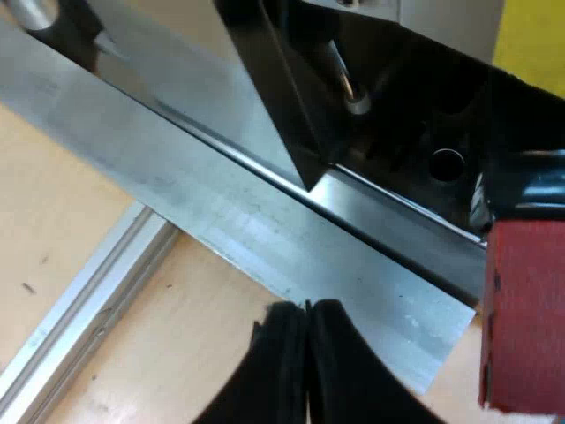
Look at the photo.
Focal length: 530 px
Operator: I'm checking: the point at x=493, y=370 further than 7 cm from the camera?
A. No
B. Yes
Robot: B. Yes
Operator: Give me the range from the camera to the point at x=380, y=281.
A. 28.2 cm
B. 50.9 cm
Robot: A. 28.2 cm
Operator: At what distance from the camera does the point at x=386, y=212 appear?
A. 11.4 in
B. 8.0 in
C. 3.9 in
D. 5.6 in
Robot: A. 11.4 in
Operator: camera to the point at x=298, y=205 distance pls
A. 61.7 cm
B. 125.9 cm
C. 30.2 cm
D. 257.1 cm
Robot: C. 30.2 cm
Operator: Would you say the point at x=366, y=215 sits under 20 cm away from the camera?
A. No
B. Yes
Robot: A. No
